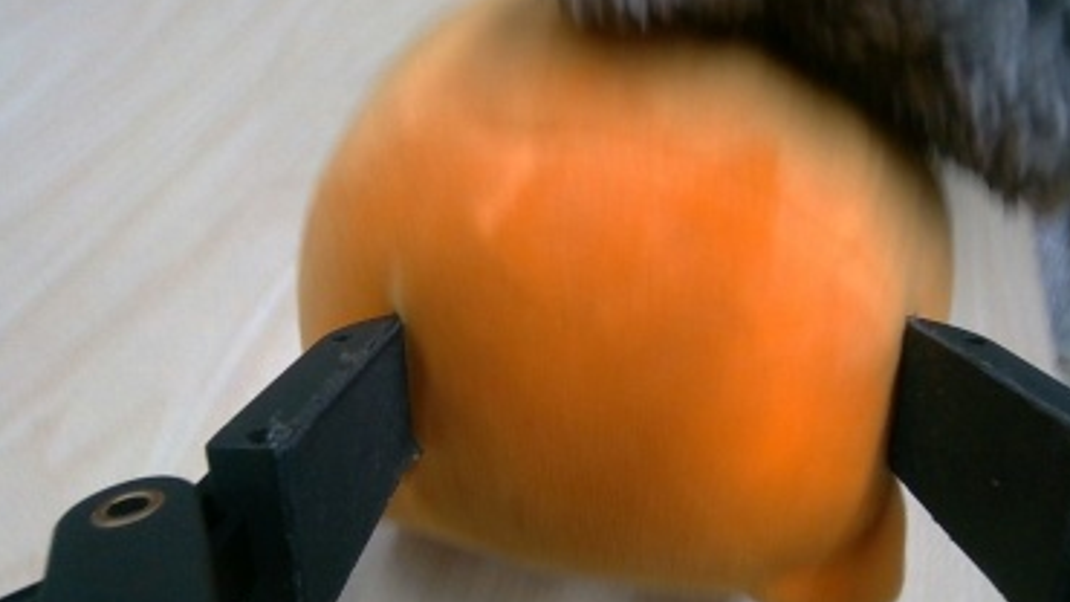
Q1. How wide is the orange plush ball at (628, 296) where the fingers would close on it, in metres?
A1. Roughly 0.09m

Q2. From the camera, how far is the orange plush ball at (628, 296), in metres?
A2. Roughly 0.07m

